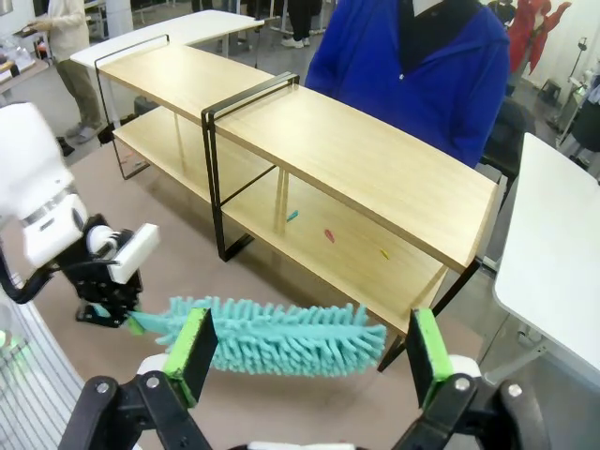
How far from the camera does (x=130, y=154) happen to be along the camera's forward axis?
933mm

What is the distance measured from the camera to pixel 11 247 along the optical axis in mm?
663

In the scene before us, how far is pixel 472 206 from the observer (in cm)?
41.8

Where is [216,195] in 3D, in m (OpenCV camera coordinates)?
(-0.147, -0.062, 0.576)

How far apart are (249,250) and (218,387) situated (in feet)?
1.025

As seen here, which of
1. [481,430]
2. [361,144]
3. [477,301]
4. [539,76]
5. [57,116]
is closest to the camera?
[481,430]

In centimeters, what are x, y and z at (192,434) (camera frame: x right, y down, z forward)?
(-2.8, 5.2, 7.3)

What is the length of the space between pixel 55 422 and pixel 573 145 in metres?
3.504

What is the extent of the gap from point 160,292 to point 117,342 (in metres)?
0.140

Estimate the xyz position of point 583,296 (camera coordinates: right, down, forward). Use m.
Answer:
(0.856, 0.197, 0.755)

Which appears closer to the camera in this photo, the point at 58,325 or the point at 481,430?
the point at 481,430

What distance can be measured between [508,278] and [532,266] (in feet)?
0.421

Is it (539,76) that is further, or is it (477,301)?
(539,76)

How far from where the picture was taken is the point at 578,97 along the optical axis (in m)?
2.789

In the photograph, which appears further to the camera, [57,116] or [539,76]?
[539,76]

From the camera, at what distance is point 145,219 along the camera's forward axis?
776 millimetres

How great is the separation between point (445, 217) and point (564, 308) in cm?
68.6

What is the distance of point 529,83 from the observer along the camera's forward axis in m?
4.619

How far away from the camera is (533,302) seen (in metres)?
0.732

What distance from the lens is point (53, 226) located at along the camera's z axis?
281 mm

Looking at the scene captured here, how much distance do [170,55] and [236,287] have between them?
531 millimetres

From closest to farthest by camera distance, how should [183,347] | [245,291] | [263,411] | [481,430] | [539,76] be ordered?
[481,430], [183,347], [263,411], [245,291], [539,76]

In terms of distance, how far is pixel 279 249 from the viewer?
559 mm
